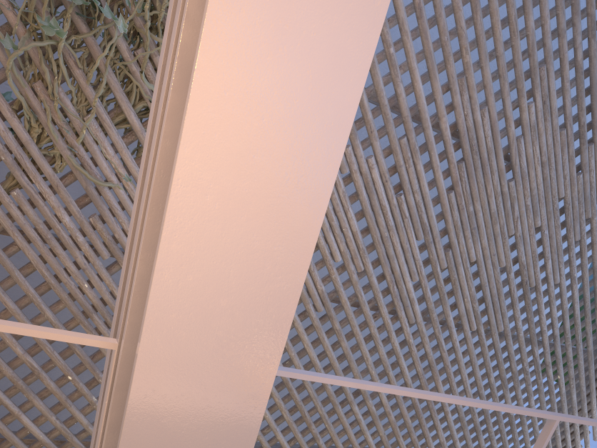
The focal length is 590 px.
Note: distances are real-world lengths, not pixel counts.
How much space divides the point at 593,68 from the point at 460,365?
4.55ft

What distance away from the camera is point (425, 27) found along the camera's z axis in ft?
8.34

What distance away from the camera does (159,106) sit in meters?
0.64

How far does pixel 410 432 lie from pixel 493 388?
0.57m

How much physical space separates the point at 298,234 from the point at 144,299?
0.18m

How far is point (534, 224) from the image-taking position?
3090 mm

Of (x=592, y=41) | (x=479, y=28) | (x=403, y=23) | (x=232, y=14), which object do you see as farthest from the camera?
(x=592, y=41)

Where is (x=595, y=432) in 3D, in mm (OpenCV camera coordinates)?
(2043, 1359, 3865)

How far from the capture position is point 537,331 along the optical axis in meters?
4.84

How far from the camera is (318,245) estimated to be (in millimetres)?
2513

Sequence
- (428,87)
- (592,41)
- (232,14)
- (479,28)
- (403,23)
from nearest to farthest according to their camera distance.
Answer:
(232,14) < (403,23) < (479,28) < (592,41) < (428,87)

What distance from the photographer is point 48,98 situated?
6.41 feet

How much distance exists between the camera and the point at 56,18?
1988 mm

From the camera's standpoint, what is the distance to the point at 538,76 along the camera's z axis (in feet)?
9.37

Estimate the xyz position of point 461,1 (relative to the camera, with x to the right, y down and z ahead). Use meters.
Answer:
(0.59, -0.75, 2.60)

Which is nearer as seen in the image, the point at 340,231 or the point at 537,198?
the point at 340,231

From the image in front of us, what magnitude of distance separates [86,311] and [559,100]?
3.57 meters

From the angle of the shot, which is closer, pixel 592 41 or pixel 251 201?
pixel 251 201

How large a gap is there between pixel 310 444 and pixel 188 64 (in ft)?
8.07

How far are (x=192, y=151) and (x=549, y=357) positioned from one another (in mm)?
3330

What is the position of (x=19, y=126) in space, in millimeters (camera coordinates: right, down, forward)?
(-822, -269, 1924)

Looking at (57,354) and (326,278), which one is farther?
(326,278)

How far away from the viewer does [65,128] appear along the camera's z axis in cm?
198
